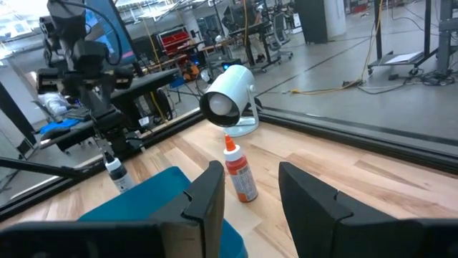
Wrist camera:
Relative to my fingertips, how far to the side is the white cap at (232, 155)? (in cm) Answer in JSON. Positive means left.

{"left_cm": 0.6}

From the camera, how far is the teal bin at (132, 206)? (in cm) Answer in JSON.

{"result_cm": 42.1}

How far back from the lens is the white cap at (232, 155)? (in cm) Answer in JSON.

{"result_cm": 35.8}

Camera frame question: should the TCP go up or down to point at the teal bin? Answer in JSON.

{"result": "down"}

